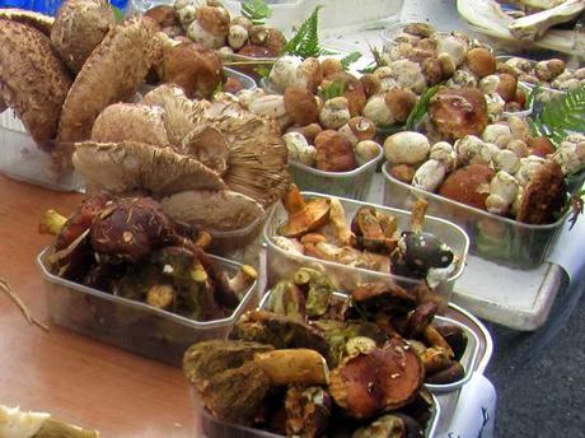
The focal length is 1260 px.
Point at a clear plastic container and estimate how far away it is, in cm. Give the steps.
Pixel: (136, 317)
Edges: (47, 307), (230, 327)
Size in the image = sqrt((230 - 47)**2 + (327 - 307)**2) = 184 px
Real size ~ 16.3 cm
Depth = focal length * real size / size in the image = 1260 * 16.3 / 184 = 111.6 cm
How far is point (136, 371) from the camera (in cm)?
111.1
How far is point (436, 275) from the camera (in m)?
1.165
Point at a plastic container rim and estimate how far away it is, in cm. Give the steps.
Pixel: (144, 304)
Edges: (45, 276), (238, 312)
Size in the image = sqrt((238 - 45)**2 + (312 - 276)**2) = 196 px
Real size ~ 16.8 cm
Depth = focal length * real size / size in the image = 1260 * 16.8 / 196 = 108.0 cm
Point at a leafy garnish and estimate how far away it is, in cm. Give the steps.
Pixel: (307, 38)
Edges: (300, 56), (319, 7)
Size in the image = sqrt((319 - 300)**2 + (56 - 7)**2) = 53 px
Real size ~ 7.3 cm
Depth = focal length * real size / size in the image = 1260 * 7.3 / 53 = 173.5 cm
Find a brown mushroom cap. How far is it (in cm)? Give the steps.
Pixel: (141, 168)
Edges: (73, 159), (224, 183)
Size in the image = sqrt((224 - 73)**2 + (183 - 159)**2) = 153 px
Real size ~ 13.9 cm
Depth = focal length * real size / size in the image = 1260 * 13.9 / 153 = 114.5 cm
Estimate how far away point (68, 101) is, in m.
1.263
